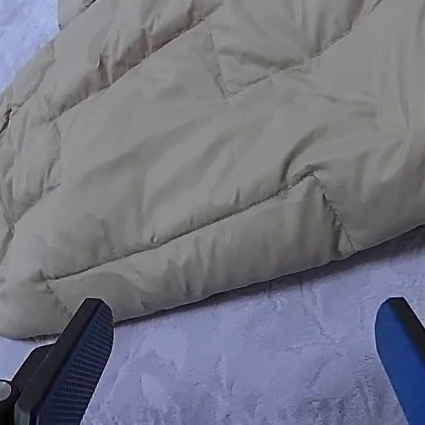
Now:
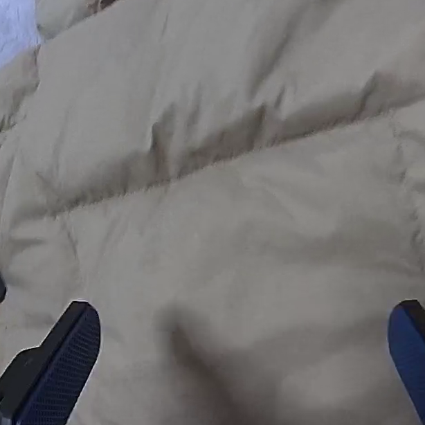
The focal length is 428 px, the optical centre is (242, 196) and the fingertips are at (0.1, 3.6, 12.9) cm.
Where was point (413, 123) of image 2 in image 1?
[215, 20]
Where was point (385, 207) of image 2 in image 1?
[198, 65]
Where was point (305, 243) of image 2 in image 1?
[160, 92]
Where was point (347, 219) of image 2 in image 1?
[179, 75]
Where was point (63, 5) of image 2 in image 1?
[71, 9]
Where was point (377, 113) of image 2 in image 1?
[199, 21]
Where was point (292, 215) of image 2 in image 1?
[156, 80]
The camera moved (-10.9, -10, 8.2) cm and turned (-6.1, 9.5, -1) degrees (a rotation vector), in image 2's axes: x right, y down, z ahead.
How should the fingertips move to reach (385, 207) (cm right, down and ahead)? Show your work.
Match in image 1: (198, 65)
Lens distortion: small
Corrected for the turn = (198, 65) rotated by (6.1, -9.5, 1) degrees = (124, 7)
Shift in x = 124 − 385 = -261 px
Pixels from centre = 124 − 242 = -118 px
Depth = (focal length × move right − pixels from centre × move ahead) / shift = (428 × (-10.9) − (-118) × 8.2) / (-261) = (-4665.2 − (-967.6)) / (-261) = -3697.6 / (-261) = 14.2 cm
Right of the camera ≈ 4.9 cm
Down from the camera ≈ 0.4 cm
Offset = (right, down, depth) − fingertips = (4.9, 0.4, 14.2) − (0.1, 3.6, 12.9) = (4.8, -3.2, 1.3) cm
Would closing now pinch that exact spot? no
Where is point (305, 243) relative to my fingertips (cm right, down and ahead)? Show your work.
Match in image 1: (160, 92)
Lens distortion: small
Corrected for the turn = (160, 92) rotated by (6.1, -9.5, 1) degrees = (81, 34)
Shift in x = 81 − 305 = -224 px
Pixels from centre = 81 − 242 = -161 px
Depth = (focal length × move right − pixels from centre × move ahead) / shift = (428 × (-10.9) − (-161) × 8.2) / (-224) = (-4665.2 − (-1320.2)) / (-224) = -3345 / (-224) = 14.9 cm
Right of the camera = (x − centre x) × depth / focal length = (305 − 242) × 14.9 / 428 = 2.2 cm
Down from the camera = (y − centre y) × depth / focal length = (243 − 196) × 14.9 / 428 = 1.6 cm
Offset = (right, down, depth) − fingertips = (2.2, 1.6, 14.9) − (0.1, 3.6, 12.9) = (2.1, -2.0, 2.0) cm
Would closing now pinch that exact spot? no
